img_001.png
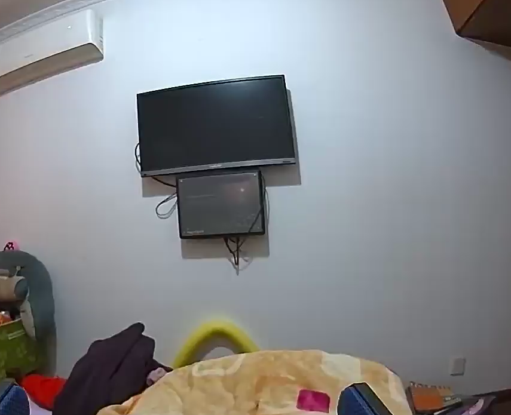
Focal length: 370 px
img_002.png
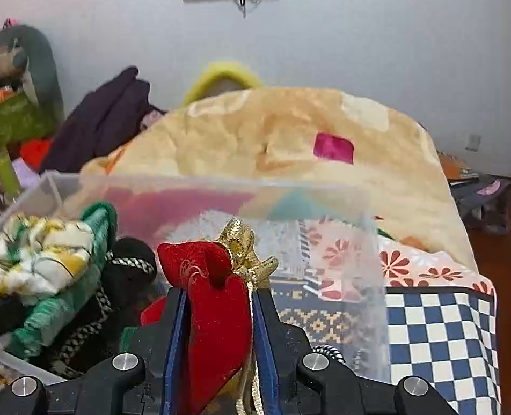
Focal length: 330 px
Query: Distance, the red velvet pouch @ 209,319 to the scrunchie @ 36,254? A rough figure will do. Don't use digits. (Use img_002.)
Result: Ten centimetres
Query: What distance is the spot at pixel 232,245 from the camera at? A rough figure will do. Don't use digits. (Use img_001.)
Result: One hundred seventy-four centimetres
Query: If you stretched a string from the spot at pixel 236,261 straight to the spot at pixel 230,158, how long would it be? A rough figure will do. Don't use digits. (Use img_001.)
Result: Forty-eight centimetres
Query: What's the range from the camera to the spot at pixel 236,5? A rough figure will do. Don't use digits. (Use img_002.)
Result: One hundred twenty-five centimetres
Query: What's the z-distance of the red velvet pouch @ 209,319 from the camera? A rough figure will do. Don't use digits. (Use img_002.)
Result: Ten centimetres
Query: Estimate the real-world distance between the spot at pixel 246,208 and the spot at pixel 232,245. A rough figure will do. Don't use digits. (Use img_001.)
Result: Twenty centimetres
